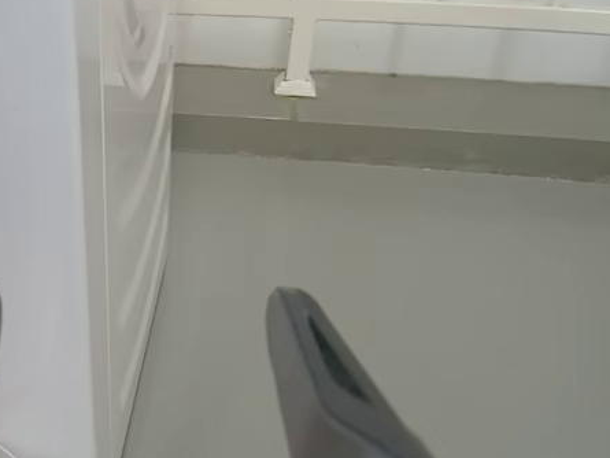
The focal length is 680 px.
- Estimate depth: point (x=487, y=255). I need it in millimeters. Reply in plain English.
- In this image, the depth of point (x=487, y=255) is roughly 1040 millimeters.
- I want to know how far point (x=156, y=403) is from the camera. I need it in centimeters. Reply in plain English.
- Relative to the camera, point (x=156, y=403) sits at a depth of 68.8 centimeters.
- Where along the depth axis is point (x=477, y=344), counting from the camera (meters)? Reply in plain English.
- The z-distance from the camera to point (x=477, y=344) is 0.866 meters.
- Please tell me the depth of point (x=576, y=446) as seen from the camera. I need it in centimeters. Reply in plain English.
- Measured from the camera, point (x=576, y=446) is 75.1 centimeters away.
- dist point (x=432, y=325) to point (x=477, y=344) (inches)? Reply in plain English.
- The distance from point (x=432, y=325) to point (x=477, y=344) is 2.1 inches.
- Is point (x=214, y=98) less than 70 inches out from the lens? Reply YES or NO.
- YES
